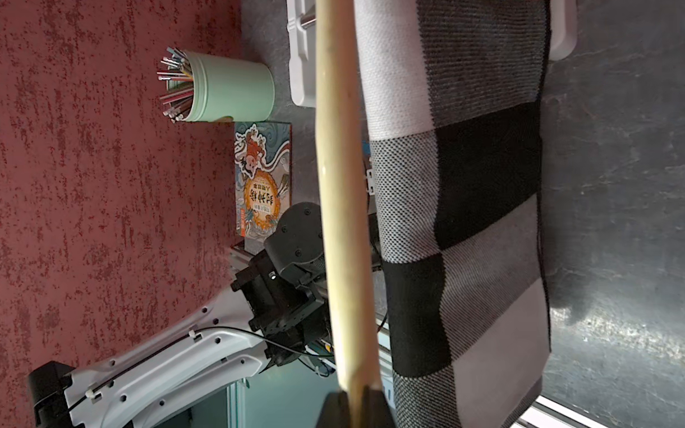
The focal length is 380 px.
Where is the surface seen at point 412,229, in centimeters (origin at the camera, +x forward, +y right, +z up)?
(22.3, 4.1, -0.8)

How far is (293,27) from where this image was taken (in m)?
0.59

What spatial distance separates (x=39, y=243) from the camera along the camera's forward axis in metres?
0.64

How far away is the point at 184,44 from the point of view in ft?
2.43

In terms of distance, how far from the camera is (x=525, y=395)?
0.35 m

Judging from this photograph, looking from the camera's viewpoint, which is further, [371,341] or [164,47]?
[164,47]

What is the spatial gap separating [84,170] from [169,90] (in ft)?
0.64

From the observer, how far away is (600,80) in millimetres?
360

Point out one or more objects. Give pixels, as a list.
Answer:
- cream hanger (336,160)

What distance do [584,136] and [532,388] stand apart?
9.34 inches

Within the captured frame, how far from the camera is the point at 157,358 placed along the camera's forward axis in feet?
1.29

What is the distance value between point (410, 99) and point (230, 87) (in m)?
0.51

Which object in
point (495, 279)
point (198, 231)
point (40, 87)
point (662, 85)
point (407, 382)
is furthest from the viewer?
point (198, 231)

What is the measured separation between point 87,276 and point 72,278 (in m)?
0.02

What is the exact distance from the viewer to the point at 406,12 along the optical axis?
0.647 feet

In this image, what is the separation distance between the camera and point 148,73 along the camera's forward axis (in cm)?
70.4

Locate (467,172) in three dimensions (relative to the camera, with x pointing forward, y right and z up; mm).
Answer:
(255, 85, 27)

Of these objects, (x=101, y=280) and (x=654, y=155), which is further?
(x=101, y=280)
